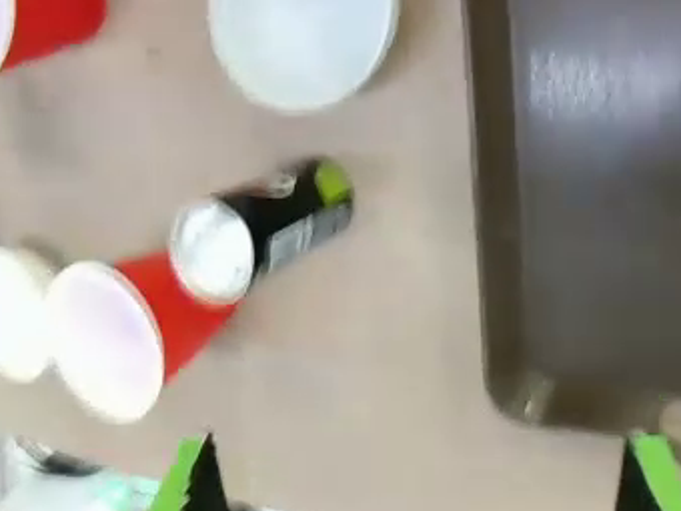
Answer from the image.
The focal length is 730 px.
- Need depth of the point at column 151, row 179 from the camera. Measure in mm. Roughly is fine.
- 525 millimeters
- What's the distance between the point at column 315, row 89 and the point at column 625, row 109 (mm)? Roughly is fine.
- 181 millimeters
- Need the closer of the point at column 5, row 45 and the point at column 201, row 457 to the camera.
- the point at column 201, row 457
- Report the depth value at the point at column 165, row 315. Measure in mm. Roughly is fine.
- 434 millimeters
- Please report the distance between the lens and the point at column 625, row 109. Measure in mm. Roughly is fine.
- 355 millimeters
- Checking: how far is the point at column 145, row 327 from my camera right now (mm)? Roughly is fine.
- 417 millimeters
